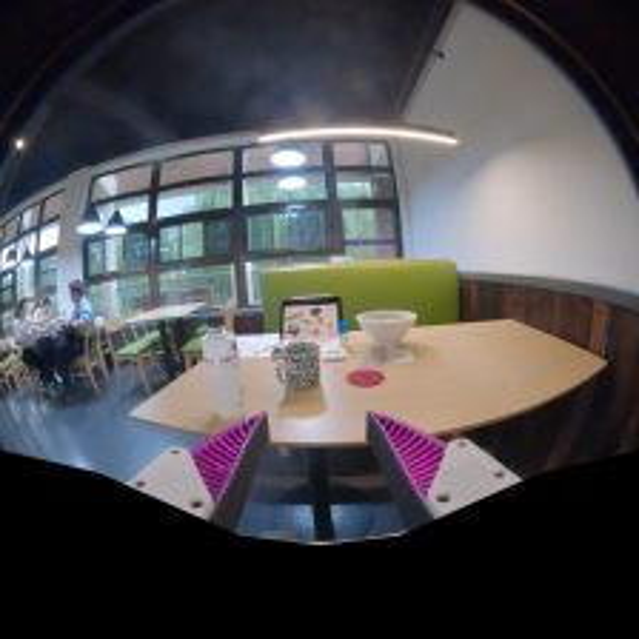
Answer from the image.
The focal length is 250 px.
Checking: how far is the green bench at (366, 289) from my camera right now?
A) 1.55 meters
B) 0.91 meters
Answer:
A
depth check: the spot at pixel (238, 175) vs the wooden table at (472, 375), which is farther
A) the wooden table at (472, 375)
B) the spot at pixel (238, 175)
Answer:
B
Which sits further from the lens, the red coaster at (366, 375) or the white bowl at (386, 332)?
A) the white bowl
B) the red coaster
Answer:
A
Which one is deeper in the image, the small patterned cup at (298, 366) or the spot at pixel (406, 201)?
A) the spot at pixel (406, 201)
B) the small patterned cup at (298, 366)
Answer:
A
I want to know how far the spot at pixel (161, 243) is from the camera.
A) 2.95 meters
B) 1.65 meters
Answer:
A
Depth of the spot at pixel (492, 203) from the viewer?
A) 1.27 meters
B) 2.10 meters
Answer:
A
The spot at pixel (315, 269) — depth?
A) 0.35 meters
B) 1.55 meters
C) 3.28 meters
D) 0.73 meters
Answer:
B
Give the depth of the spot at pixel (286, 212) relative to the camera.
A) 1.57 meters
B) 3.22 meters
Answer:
B
